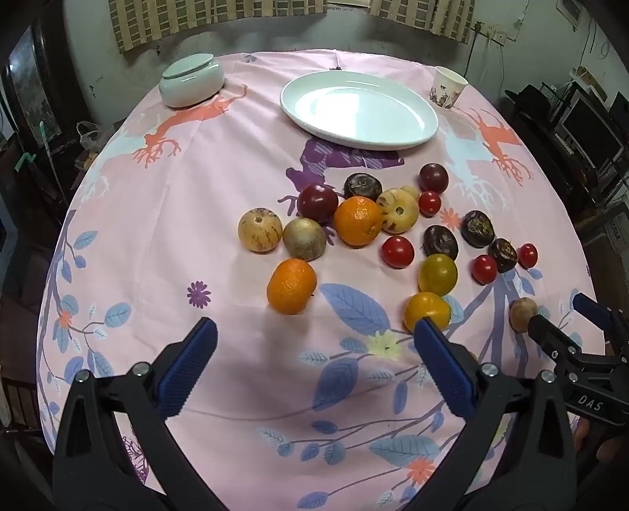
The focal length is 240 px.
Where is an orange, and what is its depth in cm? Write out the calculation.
Position in the image: (291, 286)
Endpoints: (277, 311), (304, 261)
Span in the image = sqrt((304 - 277)^2 + (311 - 261)^2) = 57 px
Physical span ≈ 4.5 cm
Depth = focal length * physical span / span in the image = 240 * 4.5 / 57 = 18.9 cm
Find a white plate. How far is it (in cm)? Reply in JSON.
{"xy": [359, 111], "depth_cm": 35.2}
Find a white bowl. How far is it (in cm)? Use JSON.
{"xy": [191, 80], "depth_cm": 32.1}
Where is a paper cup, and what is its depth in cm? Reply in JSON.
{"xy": [448, 84], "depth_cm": 32.6}
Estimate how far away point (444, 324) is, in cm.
17.8
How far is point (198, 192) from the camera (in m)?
0.265
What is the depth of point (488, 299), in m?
0.217
